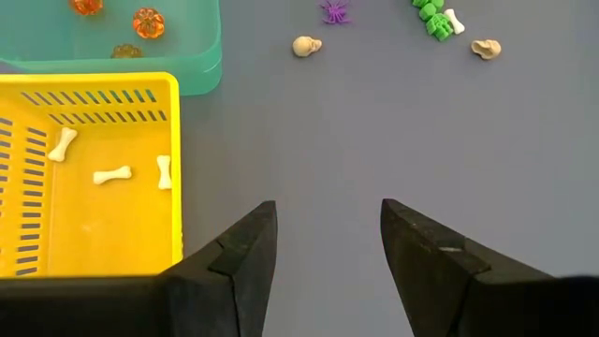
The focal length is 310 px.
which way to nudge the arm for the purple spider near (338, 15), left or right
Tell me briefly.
From what I can see, right.
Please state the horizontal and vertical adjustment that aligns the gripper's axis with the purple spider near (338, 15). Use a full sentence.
It's 2.4 cm right and 8.7 cm up in the gripper's frame.
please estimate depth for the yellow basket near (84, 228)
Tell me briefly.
Roughly 21.0 cm.
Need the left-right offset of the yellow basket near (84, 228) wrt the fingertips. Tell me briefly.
Roughly 15.9 cm left.
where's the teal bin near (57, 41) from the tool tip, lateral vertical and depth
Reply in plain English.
18.6 cm left, 6.4 cm up and 14.1 cm forward in the hand's frame.
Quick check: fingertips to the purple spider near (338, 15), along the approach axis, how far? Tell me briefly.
That'd be 20.2 cm.
